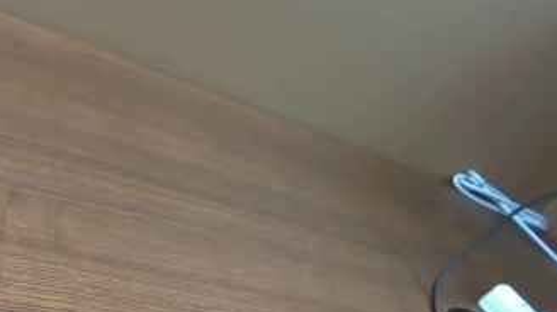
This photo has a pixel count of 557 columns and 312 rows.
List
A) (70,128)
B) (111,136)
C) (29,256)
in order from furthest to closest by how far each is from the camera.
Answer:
(111,136) → (70,128) → (29,256)

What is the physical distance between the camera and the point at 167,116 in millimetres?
565

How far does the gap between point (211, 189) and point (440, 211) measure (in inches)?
17.01

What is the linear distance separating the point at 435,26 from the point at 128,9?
40.3cm

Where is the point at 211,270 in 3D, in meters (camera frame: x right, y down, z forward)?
(-0.051, 0.085, 0.410)

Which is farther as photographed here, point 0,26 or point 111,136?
point 0,26

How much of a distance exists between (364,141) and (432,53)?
0.155 m

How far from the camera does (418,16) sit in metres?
0.738

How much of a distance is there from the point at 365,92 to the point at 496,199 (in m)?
0.340

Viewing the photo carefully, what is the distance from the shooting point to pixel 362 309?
0.491 meters

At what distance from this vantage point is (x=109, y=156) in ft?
1.458

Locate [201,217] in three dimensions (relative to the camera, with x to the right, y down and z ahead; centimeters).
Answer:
(-6.5, 5.1, 45.4)

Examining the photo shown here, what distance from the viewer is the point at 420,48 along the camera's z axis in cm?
77.2

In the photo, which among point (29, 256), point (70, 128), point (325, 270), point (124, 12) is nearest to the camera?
point (29, 256)

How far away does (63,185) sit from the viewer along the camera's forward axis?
1.255ft

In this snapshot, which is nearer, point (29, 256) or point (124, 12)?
point (29, 256)

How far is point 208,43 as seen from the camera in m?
0.653

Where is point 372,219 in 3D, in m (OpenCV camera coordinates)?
(0.103, 0.072, 0.658)

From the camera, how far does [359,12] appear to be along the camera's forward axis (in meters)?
0.702

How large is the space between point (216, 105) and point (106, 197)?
0.923ft

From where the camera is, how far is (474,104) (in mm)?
877

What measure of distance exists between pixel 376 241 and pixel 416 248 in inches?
2.82

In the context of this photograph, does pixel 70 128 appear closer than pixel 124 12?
Yes
